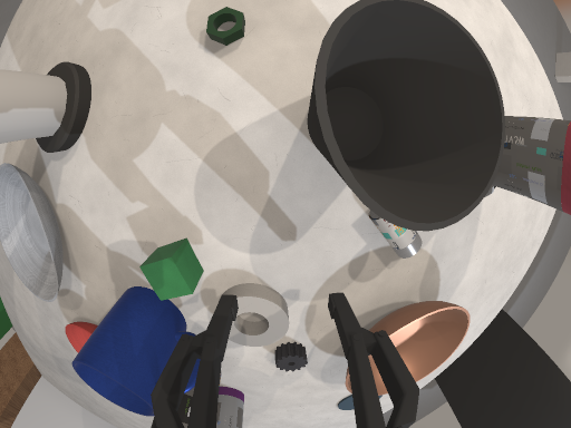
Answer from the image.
Of the cup seen at 407,112 and the gear seen at 291,357, which lies nearer to the camera? -> cup
In this photo, does the battery seen at 398,236 lie less than 10 cm from the point the shot was taken from? -> nope
How far is point 312,328 from where the picture was taken (centimeters)? -> 21
Estimate the distance between the camera and the block seen at 173,270. Use centimeters. -> 14
Let me check the distance from the nut seen at 222,19 to point 113,235. Use centimeters. -> 21
Does the bowl seen at 422,337 or the mug seen at 133,349 sit farther from the camera? -> bowl
What's the depth of the nut seen at 222,19 in this frame (centimeters)? -> 11
